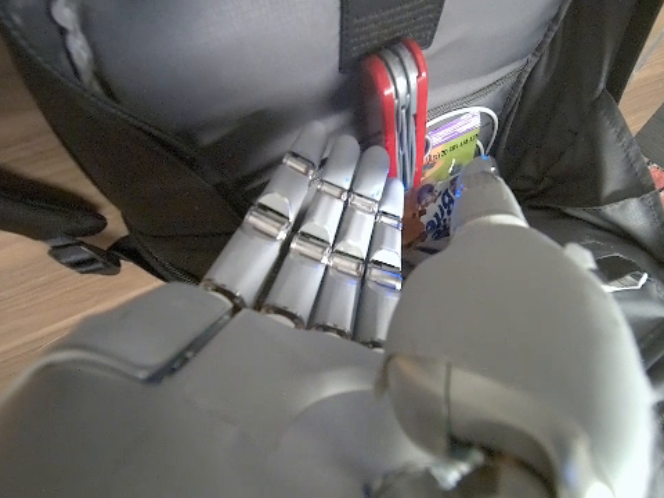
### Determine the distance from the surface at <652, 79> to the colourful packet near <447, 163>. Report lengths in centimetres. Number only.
55.3

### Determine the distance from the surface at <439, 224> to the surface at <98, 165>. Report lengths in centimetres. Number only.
28.5

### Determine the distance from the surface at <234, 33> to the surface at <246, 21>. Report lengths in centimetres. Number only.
0.7

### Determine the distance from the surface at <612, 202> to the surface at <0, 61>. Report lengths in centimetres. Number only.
39.9

